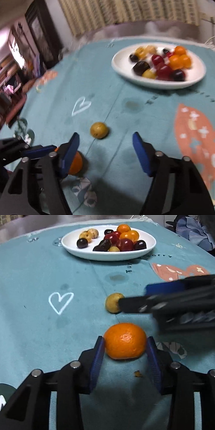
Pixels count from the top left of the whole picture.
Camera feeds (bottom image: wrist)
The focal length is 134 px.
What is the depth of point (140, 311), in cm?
12.4
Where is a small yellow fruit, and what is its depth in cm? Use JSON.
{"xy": [112, 302], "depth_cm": 17.5}
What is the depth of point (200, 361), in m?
0.133
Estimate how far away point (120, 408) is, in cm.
9.7
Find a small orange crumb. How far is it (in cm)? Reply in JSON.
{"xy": [137, 373], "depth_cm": 12.5}
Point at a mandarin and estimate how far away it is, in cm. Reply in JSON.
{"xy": [125, 340], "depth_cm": 12.1}
